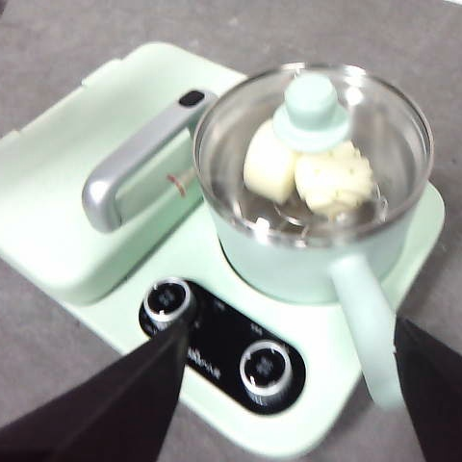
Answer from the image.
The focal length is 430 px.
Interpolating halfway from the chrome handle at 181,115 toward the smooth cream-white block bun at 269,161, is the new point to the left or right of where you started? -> right
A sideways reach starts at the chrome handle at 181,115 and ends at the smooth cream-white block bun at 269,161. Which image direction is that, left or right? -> right
